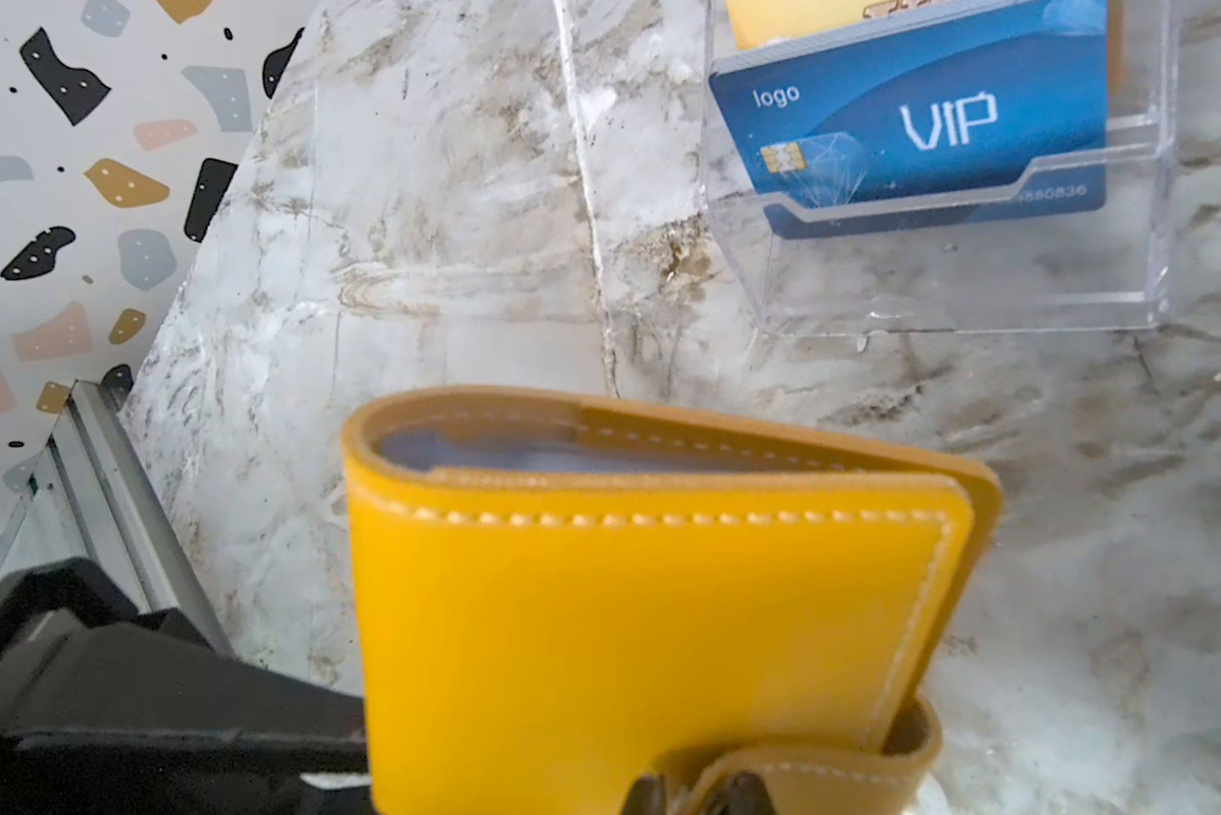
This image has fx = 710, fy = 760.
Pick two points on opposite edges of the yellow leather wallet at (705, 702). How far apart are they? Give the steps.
Physical size ≈ 7.8 cm
Edges: (365, 661), (938, 730)
Apparent size = √((938 - 365)² + (730 - 661)²) = 577 px
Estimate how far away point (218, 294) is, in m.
0.406
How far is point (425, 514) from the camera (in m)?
0.072
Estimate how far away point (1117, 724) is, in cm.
15.3
